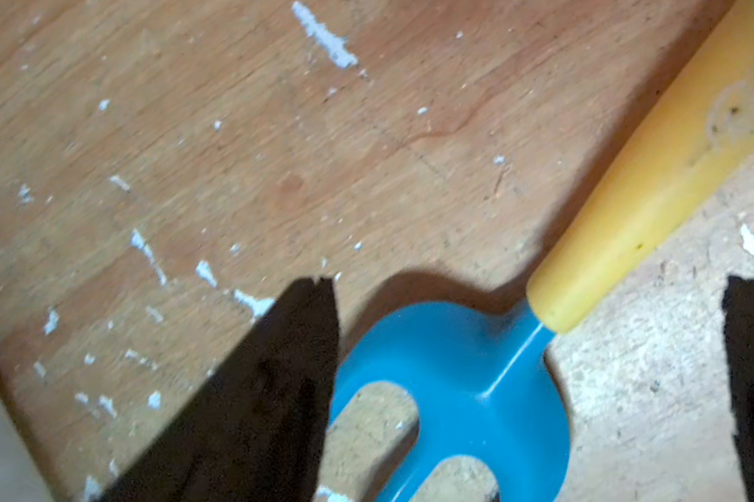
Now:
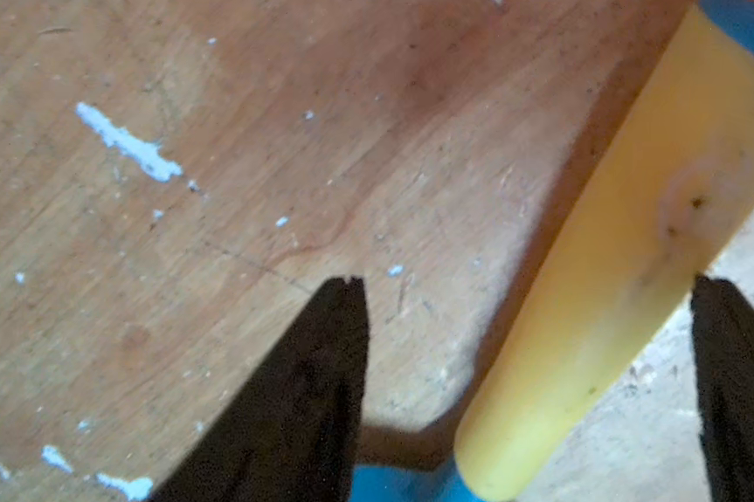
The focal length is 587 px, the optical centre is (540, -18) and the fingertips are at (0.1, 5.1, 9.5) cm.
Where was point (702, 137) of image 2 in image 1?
[743, 67]
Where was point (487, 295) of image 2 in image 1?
[562, 189]
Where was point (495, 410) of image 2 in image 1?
[564, 260]
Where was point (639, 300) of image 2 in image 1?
[685, 176]
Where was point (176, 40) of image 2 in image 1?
out of view
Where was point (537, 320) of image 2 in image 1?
[607, 194]
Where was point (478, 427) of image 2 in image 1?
[548, 273]
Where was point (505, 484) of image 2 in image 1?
[564, 315]
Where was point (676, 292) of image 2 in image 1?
[712, 173]
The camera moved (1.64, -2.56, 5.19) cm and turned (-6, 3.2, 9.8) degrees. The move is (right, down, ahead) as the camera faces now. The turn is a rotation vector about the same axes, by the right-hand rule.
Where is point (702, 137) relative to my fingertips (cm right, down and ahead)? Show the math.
Same point in image 1: (743, 67)
Lens distortion: small
Corrected for the turn = (743, 67) rotated by (6, -3.2, -9.8) degrees = (712, -28)
Disparity in y = -28 - 137 = -165 px
Pixels from centre = -28 - (-18) = -10 px
Depth = (focal length * move down - pixels from centre * move ahead) / disparity = (587 * (-2.56) - (-10) * 5.19) / (-165) = (-1502.72 - (-51.9)) / (-165) = -1450.82 / (-165) = 8.8 cm
Right of the camera = (x - centre x) * depth / focal length = (702 - 540) * 8.8 / 587 = 2.4 cm
Down from the camera = (y - centre y) * depth / focal length = (137 - (-18)) * 8.8 / 587 = 2.3 cm
Offset = (right, down, depth) - fingertips = (2.4, 2.3, 8.8) - (0.1, 5.1, 9.5) = (2.3, -2.8, -0.7) cm
Between the fingers? no
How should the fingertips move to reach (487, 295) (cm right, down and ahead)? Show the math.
Same point in image 1: (562, 189)
Lens distortion: small
Corrected for the turn = (562, 189) rotated by (6, -3.2, -9.8) degrees = (558, 118)
Disparity in y = 118 - 295 = -177 px
Pixels from centre = 118 - (-18) = 136 px
Depth = (focal length * move down - pixels from centre * move ahead) / disparity = (587 * (-2.56) - 136 * 5.19) / (-177) = (-1502.72 - 705.84) / (-177) = -2208.56 / (-177) = 12.5 cm
Right of the camera ≈ -1.1 cm
Down from the camera ≈ 6.2 cm
Offset = (right, down, depth) - fingertips = (-1.1, 6.2, 12.5) - (0.1, 5.1, 9.5) = (-1.2, 1.1, 3.0) cm
Between the fingers? no
